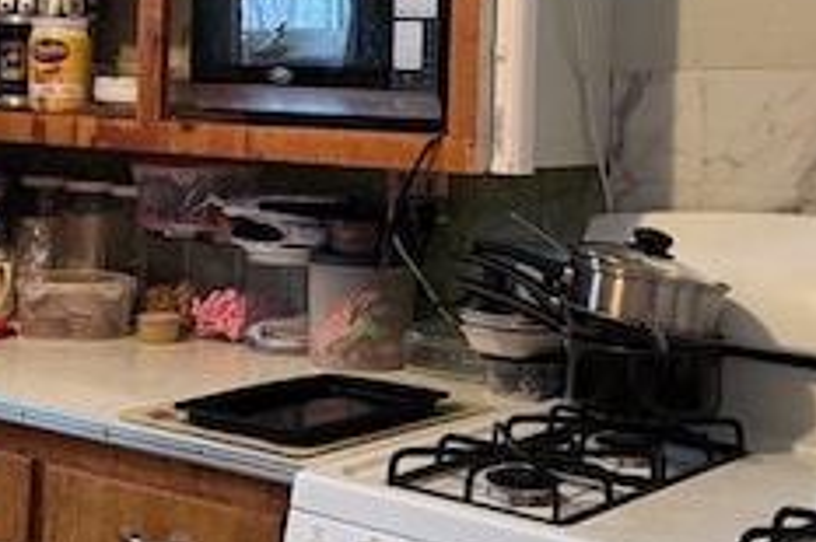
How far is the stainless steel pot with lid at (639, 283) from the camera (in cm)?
189.5
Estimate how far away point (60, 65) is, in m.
2.545
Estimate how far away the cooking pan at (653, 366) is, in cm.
191.6
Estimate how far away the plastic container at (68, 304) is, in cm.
250.8
